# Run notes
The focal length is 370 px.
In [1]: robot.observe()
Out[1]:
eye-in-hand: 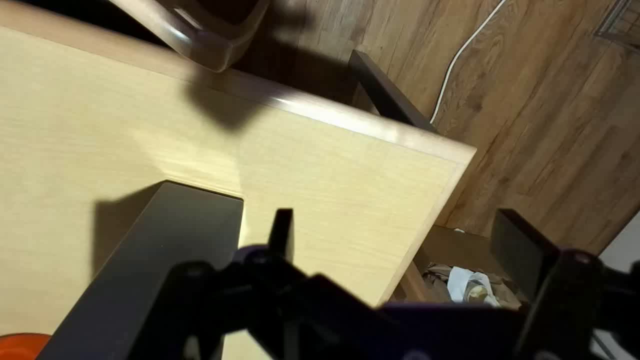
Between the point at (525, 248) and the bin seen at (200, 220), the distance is 398 mm.
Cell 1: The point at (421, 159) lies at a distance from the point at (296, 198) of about 193 mm.
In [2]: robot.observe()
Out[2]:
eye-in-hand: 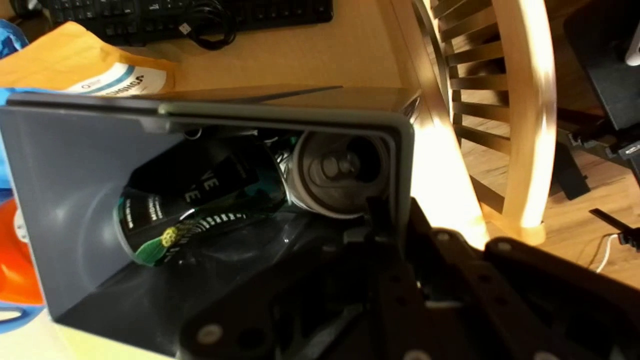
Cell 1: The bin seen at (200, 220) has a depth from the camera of 459 mm.
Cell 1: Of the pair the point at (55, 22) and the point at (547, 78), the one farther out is the point at (547, 78).
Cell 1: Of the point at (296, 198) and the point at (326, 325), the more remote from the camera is the point at (296, 198).
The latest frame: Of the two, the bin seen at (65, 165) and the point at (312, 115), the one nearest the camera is the point at (312, 115).
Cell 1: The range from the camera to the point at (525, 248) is 134 mm.
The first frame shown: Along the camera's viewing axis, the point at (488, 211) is 1831 mm out.
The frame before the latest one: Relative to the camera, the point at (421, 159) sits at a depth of 536 mm.
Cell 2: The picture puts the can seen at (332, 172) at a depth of 202 mm.
